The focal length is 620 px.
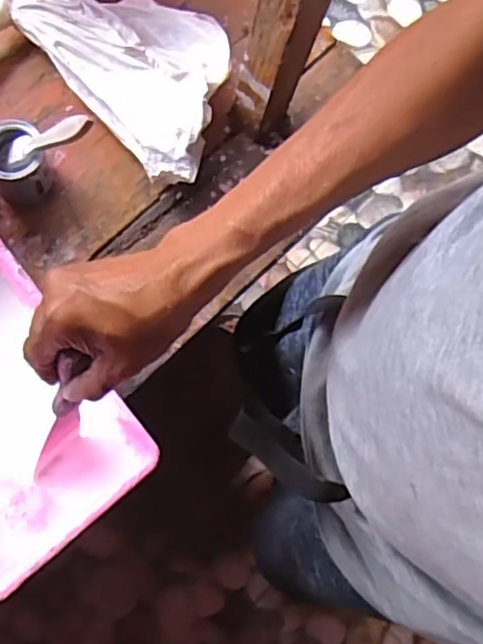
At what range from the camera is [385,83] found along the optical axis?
0.35m

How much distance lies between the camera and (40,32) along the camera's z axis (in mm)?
573

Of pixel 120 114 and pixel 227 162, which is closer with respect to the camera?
pixel 120 114

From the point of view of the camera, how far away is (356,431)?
14.26 inches

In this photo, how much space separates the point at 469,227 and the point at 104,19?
42.2 cm

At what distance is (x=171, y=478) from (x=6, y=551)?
16.30 inches

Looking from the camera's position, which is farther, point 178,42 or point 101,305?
point 178,42

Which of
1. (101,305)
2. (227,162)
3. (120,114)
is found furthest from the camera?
(227,162)

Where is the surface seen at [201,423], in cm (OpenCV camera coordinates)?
(-5.7, 13.6, 84.1)

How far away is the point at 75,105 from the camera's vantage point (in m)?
0.59

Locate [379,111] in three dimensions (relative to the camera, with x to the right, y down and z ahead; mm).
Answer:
(72, -113, 346)

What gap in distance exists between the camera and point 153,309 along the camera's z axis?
34.1 cm

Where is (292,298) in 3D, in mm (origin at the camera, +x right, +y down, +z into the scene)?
(46, -23, 609)

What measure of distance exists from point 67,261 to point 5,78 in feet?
0.69

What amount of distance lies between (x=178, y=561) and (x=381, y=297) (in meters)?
1.01

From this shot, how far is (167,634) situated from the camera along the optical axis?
1.21m

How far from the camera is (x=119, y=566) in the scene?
120.1cm

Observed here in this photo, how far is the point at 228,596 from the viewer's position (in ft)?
4.08

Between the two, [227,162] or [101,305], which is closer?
[101,305]

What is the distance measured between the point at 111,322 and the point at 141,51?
345 mm

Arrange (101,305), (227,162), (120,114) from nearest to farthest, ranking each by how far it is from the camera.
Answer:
1. (101,305)
2. (120,114)
3. (227,162)

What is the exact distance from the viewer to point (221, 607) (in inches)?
48.78

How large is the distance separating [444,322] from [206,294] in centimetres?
12.3
